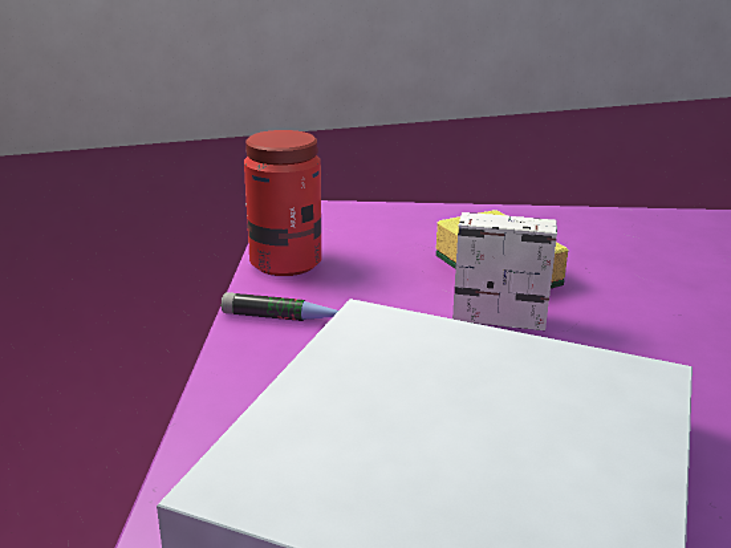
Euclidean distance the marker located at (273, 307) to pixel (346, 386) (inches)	6.8
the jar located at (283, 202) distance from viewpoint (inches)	26.2
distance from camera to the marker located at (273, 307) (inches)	24.4
